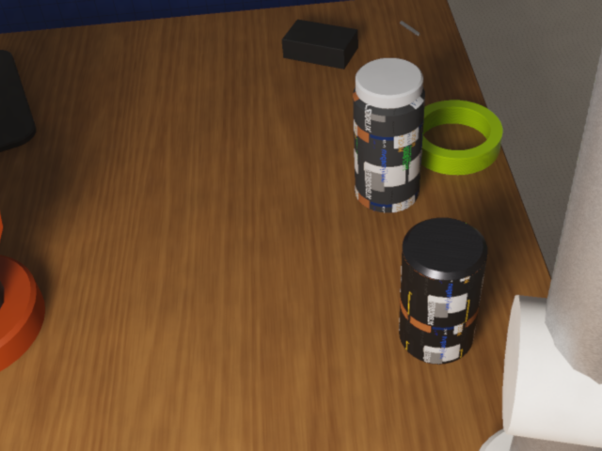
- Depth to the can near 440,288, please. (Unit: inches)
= 23.1
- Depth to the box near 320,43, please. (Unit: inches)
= 38.1
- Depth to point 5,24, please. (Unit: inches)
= 55.2
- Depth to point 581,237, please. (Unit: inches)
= 14.3
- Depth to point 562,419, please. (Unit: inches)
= 16.2
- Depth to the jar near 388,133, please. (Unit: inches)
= 28.0
